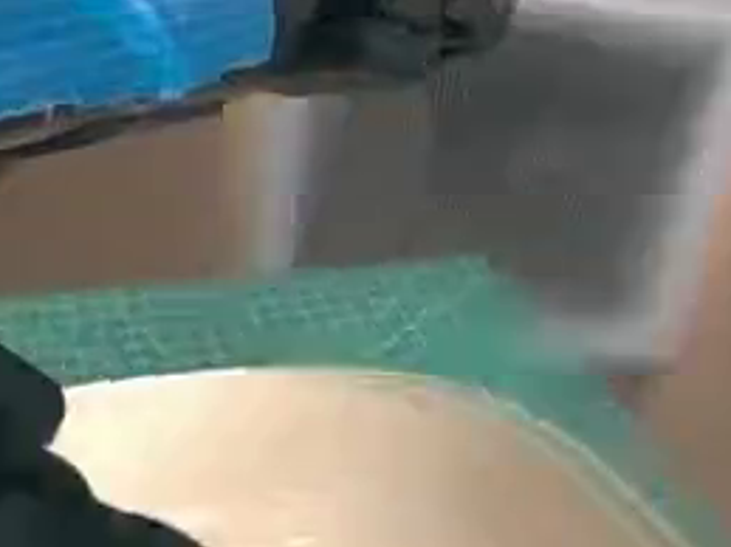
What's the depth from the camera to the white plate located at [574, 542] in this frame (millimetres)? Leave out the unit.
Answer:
290
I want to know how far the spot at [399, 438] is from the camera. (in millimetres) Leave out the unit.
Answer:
312
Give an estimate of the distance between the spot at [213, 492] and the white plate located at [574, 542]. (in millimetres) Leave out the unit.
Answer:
99
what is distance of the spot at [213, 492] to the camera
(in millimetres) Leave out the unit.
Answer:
309
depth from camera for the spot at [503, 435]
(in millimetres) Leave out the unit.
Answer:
306
